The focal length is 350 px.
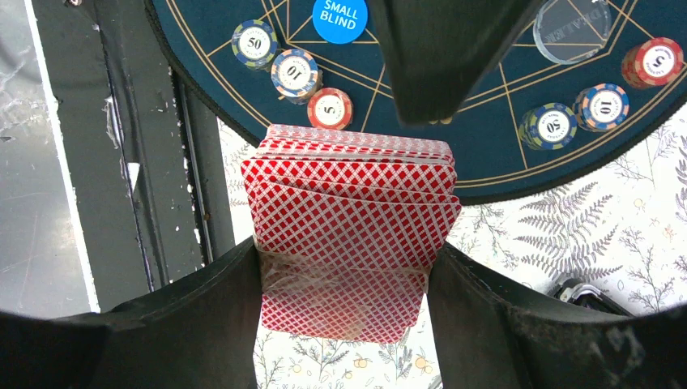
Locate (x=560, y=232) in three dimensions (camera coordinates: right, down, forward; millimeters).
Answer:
(210, 34, 342)

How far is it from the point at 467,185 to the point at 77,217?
1.288ft

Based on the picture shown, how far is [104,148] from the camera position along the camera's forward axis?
1.129ft

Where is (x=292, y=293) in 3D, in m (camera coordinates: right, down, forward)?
(-0.020, 0.036, 0.131)

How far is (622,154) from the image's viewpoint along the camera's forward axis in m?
0.328

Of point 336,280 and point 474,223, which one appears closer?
point 336,280

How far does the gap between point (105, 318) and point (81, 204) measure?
1.195 feet

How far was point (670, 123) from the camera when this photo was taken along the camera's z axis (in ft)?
1.070

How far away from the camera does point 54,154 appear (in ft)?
1.139

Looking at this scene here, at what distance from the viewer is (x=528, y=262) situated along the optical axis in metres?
0.346

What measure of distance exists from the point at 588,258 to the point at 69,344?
16.05 inches

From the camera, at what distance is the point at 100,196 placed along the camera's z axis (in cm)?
35.0

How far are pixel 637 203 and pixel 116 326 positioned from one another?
0.425 meters

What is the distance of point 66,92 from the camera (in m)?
0.339

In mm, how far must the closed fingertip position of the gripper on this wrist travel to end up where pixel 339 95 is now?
198

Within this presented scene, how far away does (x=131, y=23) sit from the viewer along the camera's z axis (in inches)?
13.04

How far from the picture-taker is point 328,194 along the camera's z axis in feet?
0.345

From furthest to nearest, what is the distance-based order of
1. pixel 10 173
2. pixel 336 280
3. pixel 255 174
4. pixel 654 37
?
pixel 10 173
pixel 654 37
pixel 336 280
pixel 255 174

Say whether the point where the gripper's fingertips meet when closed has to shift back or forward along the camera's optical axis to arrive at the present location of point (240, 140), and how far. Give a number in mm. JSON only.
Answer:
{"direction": "forward", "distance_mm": 193}

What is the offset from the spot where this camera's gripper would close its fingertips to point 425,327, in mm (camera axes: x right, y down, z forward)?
(82, 113, 209)

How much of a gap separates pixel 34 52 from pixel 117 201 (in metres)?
0.162

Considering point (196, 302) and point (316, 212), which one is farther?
point (316, 212)

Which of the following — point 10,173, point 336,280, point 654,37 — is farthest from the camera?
point 10,173

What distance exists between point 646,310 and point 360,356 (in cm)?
29.2

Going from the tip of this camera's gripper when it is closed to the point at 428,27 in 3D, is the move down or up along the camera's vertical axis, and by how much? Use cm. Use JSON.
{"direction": "up", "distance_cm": 5.2}

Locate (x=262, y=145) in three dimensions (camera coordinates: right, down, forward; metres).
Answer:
(-0.025, -0.016, 0.105)
